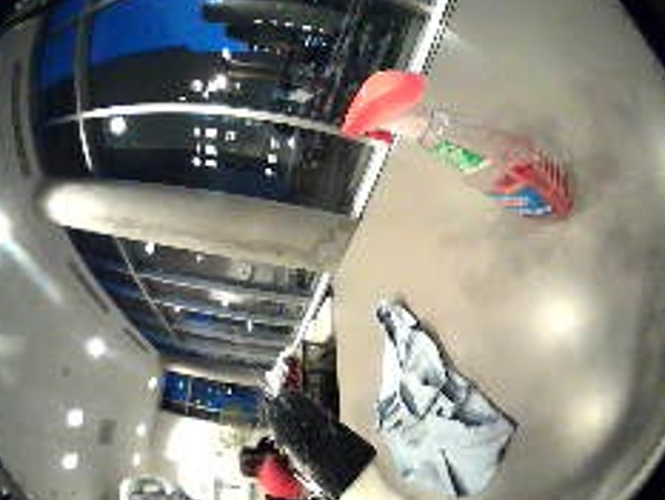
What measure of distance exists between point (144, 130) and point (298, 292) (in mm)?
3423

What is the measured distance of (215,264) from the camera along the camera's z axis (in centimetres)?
315.1

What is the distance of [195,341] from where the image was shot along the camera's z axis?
15.785 feet

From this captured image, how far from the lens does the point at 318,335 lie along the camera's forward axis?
2.436 m

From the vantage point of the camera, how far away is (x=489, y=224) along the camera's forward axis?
0.308 m

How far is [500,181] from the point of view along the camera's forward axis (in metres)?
0.171

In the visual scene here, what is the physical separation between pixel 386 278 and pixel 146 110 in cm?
233.5

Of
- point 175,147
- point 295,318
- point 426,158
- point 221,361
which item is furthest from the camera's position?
point 221,361

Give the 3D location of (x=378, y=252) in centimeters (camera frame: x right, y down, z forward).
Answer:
(14.8, 0.9, 69.3)

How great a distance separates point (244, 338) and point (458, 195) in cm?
538.5

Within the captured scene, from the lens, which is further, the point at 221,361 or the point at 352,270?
the point at 221,361

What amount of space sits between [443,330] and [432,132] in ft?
1.131

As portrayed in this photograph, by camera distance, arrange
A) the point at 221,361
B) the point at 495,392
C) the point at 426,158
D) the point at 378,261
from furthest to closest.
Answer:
the point at 221,361
the point at 378,261
the point at 426,158
the point at 495,392

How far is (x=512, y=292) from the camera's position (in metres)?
0.248

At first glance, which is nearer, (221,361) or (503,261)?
(503,261)

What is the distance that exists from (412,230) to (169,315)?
5639 millimetres

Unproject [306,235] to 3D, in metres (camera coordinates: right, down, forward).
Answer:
(-0.216, -0.122, 1.818)

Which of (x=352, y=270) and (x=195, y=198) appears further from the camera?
(x=195, y=198)

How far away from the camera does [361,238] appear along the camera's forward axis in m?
0.854

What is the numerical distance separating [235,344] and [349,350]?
18.057 ft

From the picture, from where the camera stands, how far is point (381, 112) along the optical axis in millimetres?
142

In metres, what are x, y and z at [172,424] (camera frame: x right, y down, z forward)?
(-4.517, 4.976, 4.000)

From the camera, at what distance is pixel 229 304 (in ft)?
12.755
